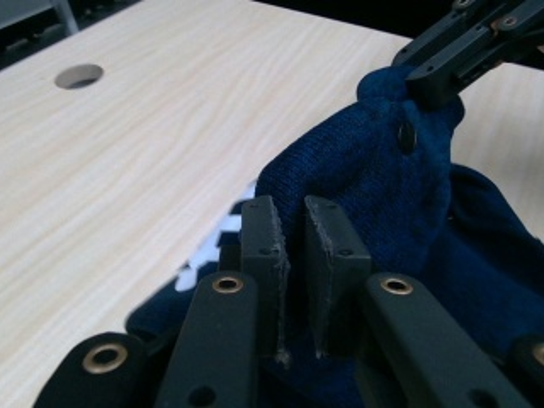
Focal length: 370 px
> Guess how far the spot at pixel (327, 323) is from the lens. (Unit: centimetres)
7.5 centimetres
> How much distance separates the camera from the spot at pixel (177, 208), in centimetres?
26.1 centimetres
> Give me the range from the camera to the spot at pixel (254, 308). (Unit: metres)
0.063 metres
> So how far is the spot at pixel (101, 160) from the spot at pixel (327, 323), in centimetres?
27.0 centimetres
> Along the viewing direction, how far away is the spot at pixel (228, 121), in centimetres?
32.5 centimetres
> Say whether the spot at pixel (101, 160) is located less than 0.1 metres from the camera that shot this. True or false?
false
